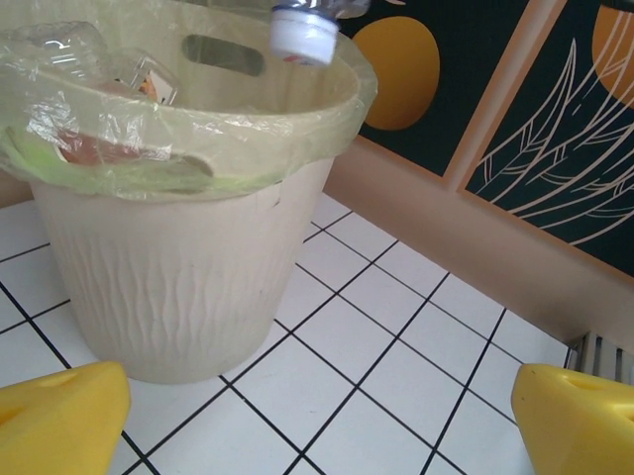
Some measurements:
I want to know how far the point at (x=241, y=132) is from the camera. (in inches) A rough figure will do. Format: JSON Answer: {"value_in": 8}
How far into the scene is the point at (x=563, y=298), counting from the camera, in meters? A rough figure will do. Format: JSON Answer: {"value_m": 0.62}
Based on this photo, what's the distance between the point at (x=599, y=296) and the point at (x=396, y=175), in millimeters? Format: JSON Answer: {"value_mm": 369}
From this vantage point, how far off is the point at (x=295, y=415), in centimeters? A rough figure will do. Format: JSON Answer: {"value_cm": 40}
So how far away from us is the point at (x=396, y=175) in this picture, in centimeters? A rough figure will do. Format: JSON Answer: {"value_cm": 71}
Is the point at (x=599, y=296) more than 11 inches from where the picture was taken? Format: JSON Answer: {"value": true}
